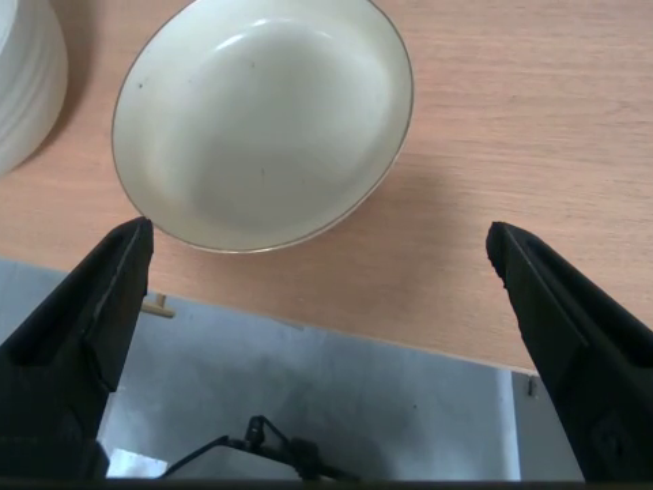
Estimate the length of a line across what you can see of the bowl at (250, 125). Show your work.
True span ≈ 15.6 cm
Opposite edges: (113, 125), (407, 125)
Span in the image = 407 − 113 = 294 px
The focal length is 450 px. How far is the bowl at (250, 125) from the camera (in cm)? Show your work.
Depth = focal length × true span / span in the image = 450 × 15.6 / 294 = 23.9 cm
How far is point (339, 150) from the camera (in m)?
0.25
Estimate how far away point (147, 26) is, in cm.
30.7
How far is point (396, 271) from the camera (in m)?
0.22
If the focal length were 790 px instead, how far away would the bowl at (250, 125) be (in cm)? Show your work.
Depth = focal length × true span / span in the image = 790 × 15.6 / 294 = 41.9 cm
